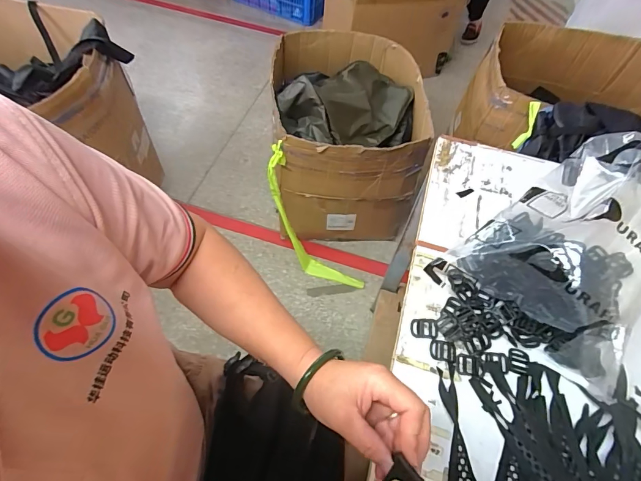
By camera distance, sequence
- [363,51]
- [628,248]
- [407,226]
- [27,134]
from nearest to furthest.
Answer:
[27,134], [628,248], [407,226], [363,51]

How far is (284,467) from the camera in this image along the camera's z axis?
0.46 meters

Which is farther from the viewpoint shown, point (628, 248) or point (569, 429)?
point (628, 248)

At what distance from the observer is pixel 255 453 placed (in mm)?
467

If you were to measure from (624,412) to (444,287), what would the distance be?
0.801ft

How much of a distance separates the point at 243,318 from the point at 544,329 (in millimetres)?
404

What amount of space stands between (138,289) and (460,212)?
51.1 cm

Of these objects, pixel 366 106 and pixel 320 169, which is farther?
pixel 366 106

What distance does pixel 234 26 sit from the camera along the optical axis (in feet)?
7.16

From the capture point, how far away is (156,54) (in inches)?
76.89

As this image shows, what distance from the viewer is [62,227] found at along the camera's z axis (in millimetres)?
231

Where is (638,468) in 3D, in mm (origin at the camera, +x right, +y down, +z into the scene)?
(345, 248, 407)

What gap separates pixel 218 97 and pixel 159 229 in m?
1.70

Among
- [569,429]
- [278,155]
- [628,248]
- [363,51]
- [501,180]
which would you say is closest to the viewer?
[569,429]

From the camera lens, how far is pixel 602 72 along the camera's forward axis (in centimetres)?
134.4

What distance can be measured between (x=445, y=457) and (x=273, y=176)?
0.86 metres

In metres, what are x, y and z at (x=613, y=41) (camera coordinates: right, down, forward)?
(1.003, -0.681, 1.280)

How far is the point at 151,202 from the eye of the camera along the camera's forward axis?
13.00 inches

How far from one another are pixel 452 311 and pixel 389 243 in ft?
3.06

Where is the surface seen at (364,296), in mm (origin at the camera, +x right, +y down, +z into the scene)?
(158, 200, 1334)

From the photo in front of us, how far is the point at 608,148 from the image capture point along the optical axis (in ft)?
1.60

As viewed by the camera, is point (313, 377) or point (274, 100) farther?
point (274, 100)

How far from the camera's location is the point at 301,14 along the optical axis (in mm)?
2183
